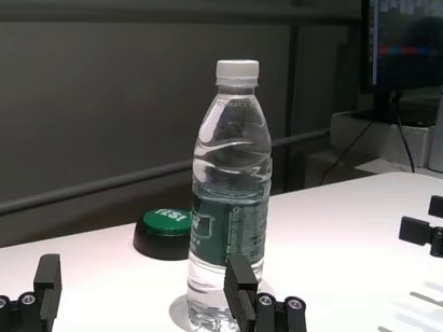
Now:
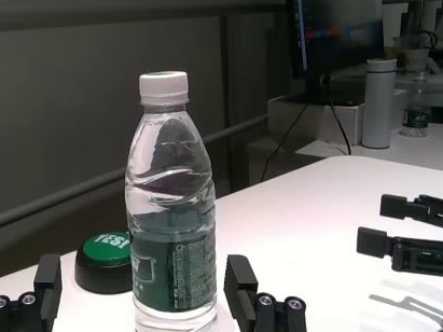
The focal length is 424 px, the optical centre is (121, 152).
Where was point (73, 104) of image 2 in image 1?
[139, 97]
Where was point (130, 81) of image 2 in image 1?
[197, 81]
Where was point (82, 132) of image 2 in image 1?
[144, 124]
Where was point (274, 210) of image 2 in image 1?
[326, 211]
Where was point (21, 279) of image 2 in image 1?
[83, 239]
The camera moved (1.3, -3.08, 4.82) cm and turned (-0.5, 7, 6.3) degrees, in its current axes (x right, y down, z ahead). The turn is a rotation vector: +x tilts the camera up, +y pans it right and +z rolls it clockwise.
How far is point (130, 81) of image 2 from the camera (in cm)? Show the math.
In image 1: (197, 81)
Lens distortion: small
With the camera's turn undone = (197, 81) rotated by (0.5, -7, -6.3) degrees = (136, 73)
Shift in y = 73 - 81 = -8 px, too small to triangulate
Depth by eye ≈ 117.9 cm
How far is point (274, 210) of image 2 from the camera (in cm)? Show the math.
In image 1: (326, 211)
Lens distortion: small
With the camera's turn undone = (326, 211) rotated by (0.5, -7, -6.3) degrees = (270, 185)
Shift in y = 185 - 210 = -25 px
Pixels from centre = 185 - 152 = 33 px
Depth = (focal length * move down - pixels from centre * move ahead) / shift = (424 * (-3.08) - 33 * 4.82) / (-25) = (-1305.92 - 159.06) / (-25) = -1464.98 / (-25) = 58.6 cm
